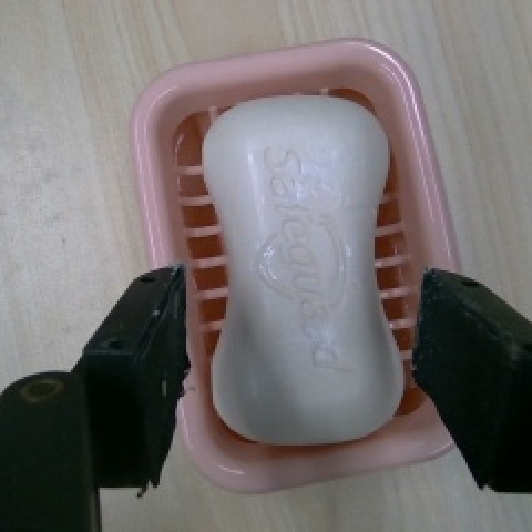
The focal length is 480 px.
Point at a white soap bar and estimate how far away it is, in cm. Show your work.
Position in the image: (309, 382)
Edges: (297, 95), (309, 443)
Apparent size = √((309 − 297)² + (443 − 95)²) = 348 px
Real size ≈ 9.1 cm
Distance from the camera = focal length × real size ÷ apparent size = 480 × 9.1 ÷ 348 = 12.6 cm
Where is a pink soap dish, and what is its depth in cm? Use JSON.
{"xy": [346, 69], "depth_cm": 13.5}
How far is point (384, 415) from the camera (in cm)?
12.3
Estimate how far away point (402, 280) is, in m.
0.150
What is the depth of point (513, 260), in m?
0.166
